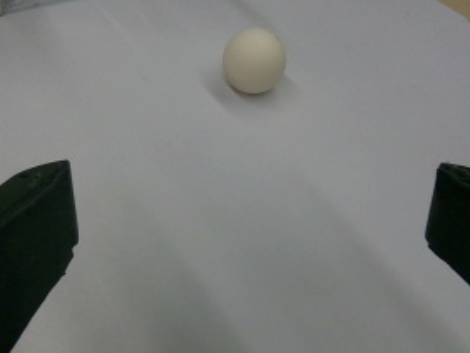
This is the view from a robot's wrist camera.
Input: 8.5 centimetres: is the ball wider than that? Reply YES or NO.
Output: NO
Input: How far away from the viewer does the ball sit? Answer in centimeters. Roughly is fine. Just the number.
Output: 21
